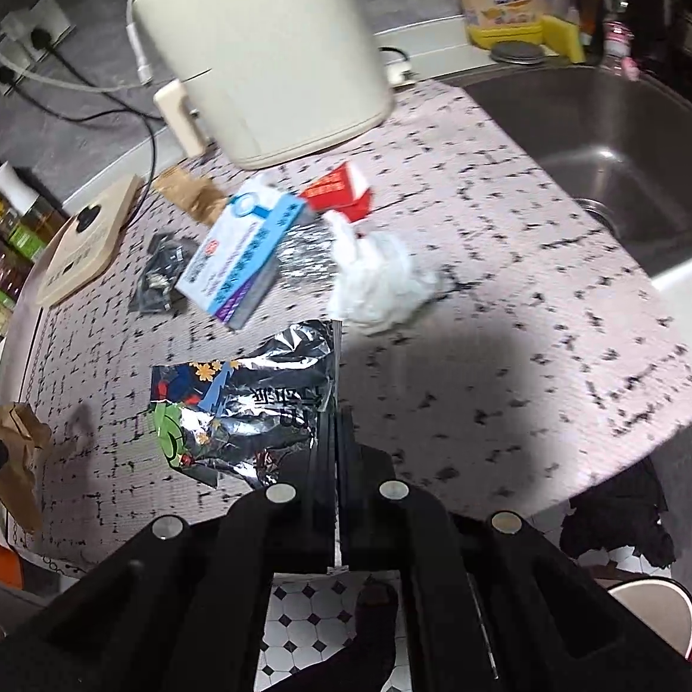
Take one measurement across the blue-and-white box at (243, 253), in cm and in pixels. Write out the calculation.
Actual span ~ 10.5 cm
Edge pixels: (206, 312), (283, 191)
Span in pixels = sqrt((283 - 206)**2 + (312 - 191)**2) = 143 px
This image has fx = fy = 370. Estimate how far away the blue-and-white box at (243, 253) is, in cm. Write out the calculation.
Distance = focal length * actual span / span in pixels = 370 * 10.5 / 143 = 27.2 cm
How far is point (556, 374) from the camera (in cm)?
16.9
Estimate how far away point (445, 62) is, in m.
0.40
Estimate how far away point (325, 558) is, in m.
0.06
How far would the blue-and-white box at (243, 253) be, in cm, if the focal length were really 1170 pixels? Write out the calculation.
Distance = focal length * actual span / span in pixels = 1170 * 10.5 / 143 = 85.9 cm
